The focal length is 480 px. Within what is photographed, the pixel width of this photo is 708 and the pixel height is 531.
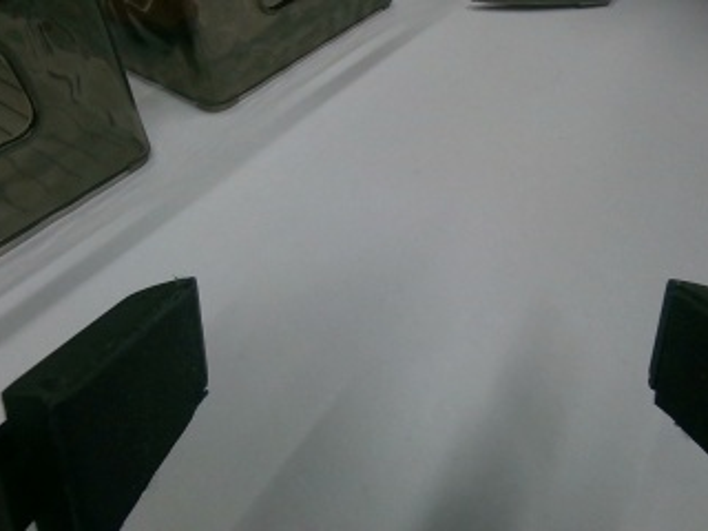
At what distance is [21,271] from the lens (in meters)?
0.163

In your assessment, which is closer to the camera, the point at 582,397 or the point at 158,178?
the point at 582,397

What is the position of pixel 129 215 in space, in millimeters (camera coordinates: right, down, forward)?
(-81, -18, 179)

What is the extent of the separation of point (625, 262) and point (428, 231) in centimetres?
7.4

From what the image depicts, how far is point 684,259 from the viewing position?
172mm

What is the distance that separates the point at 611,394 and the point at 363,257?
0.090 meters

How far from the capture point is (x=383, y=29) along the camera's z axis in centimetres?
27.0

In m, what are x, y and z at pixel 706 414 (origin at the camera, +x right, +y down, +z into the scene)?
(0.057, 0.024, 0.074)

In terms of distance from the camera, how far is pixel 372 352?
14.7 cm

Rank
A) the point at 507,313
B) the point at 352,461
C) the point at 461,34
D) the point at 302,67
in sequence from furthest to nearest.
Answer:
1. the point at 461,34
2. the point at 302,67
3. the point at 507,313
4. the point at 352,461

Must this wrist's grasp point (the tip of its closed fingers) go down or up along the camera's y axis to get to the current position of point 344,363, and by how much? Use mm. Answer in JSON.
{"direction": "down", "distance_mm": 22}

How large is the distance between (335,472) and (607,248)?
0.415ft

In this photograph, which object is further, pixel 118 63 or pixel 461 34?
pixel 461 34

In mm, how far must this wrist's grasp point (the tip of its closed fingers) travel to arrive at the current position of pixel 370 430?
45

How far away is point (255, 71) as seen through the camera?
0.220m

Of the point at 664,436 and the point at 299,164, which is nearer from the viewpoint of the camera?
the point at 664,436

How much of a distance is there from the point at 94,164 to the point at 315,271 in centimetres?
8.9

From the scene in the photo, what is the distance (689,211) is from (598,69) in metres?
0.107

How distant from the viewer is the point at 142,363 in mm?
71

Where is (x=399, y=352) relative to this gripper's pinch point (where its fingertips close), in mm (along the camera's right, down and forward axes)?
(-3, 19, 34)

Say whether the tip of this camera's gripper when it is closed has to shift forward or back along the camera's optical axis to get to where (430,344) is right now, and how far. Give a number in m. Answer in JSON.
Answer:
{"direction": "forward", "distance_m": 0.036}

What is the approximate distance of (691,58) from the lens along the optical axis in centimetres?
26.4

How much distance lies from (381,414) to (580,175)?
0.446ft

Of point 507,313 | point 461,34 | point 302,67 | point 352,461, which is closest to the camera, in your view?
point 352,461

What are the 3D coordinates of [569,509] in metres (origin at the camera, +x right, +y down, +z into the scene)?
(0.056, 0.063, 0.120)

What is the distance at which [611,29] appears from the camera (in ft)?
0.925

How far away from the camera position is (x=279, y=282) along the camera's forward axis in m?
0.162
